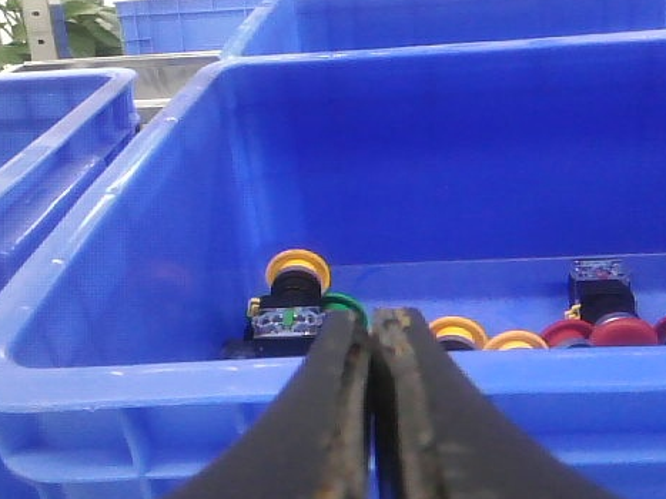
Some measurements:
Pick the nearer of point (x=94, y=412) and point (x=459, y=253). point (x=94, y=412)
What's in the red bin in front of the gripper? The bin in front of the gripper is blue, not red, and it holds what look like push-button switches with colored round tops.
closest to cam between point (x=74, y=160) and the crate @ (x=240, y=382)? the crate @ (x=240, y=382)
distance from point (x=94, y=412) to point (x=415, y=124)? 30.5 centimeters
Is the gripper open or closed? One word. Closed
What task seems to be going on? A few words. Picking parts from a bin
